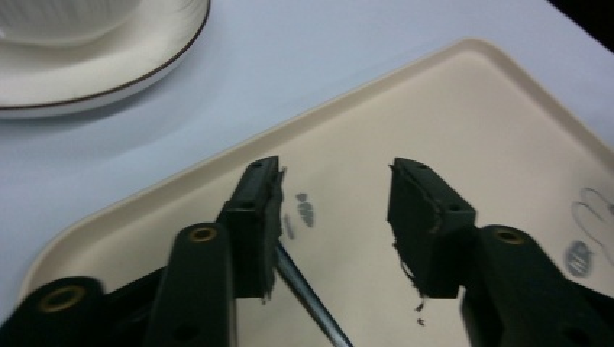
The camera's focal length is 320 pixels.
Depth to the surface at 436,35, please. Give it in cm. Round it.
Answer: 30
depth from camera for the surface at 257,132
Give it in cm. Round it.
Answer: 19
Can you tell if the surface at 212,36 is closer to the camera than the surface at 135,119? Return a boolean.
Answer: false
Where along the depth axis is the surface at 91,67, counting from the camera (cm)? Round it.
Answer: 18
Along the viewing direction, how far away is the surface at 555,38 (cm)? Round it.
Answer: 36
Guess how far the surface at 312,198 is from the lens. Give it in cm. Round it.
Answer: 18
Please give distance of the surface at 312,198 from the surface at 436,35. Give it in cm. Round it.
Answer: 22
